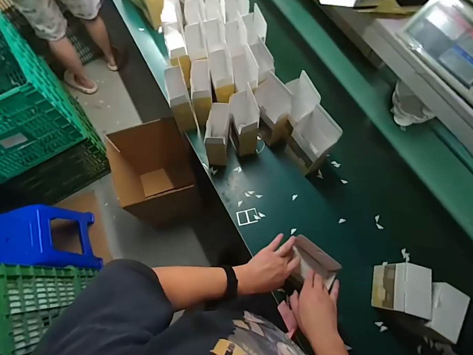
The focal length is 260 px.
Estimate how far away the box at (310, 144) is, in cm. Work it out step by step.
Edges: (292, 158), (333, 119)
Actual size ≈ 18.5 cm
Size in the image = √((333 − 292)² + (158 − 119)²) = 57 px
Depth = focal length × actual size ÷ size in the image = 260 × 18.5 ÷ 57 = 84.4 cm
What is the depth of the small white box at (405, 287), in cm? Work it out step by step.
Edges: (371, 292), (431, 292)
Actual size ≈ 16.9 cm
Size in the image = 431 − 371 = 60 px
Depth = focal length × actual size ÷ size in the image = 260 × 16.9 ÷ 60 = 73.2 cm
